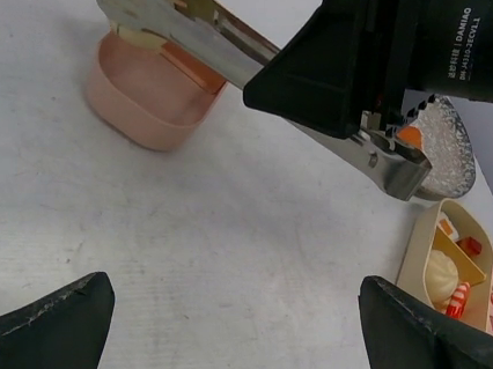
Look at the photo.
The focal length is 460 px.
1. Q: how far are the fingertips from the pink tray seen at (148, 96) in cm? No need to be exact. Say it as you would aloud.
thirty-one centimetres
